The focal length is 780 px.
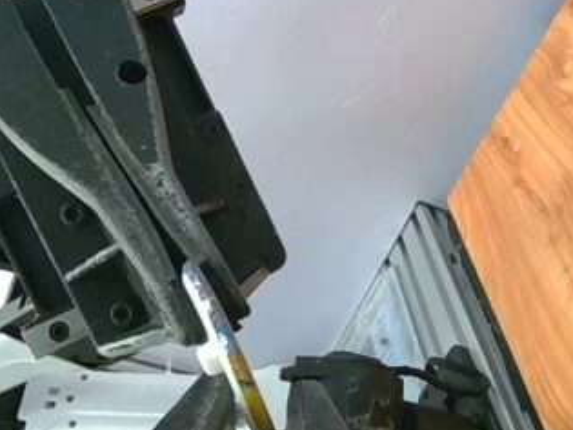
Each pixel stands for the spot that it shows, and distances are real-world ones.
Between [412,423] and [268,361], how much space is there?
0.39m

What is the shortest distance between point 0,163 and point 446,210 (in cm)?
64.0

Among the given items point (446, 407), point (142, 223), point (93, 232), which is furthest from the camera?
point (446, 407)

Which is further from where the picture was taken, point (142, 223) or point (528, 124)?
point (528, 124)

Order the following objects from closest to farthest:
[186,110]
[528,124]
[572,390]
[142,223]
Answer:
[142,223]
[186,110]
[572,390]
[528,124]

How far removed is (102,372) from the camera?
52.2 centimetres

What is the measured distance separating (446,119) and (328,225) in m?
0.16

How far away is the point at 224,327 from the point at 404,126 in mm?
634

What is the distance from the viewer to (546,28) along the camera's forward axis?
71.6 centimetres

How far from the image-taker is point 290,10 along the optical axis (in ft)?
2.27

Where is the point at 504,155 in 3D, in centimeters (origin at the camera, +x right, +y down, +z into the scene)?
(18.5, -4.9, 66.6)

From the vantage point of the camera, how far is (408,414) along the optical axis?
0.52m

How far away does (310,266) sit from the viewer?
0.83 m

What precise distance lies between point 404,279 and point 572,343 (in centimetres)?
28.5

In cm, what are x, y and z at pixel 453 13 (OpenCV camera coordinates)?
(14.7, -17.4, 70.2)

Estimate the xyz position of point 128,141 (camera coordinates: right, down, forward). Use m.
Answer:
(-0.036, -0.017, 0.183)

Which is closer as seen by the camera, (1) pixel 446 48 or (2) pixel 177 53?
(2) pixel 177 53

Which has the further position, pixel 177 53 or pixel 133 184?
pixel 177 53

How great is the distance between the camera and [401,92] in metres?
0.74

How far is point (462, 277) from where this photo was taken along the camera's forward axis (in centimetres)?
68.5

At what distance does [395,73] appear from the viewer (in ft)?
2.39

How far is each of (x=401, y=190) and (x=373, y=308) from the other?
13.0 centimetres

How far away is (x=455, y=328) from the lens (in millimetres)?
649
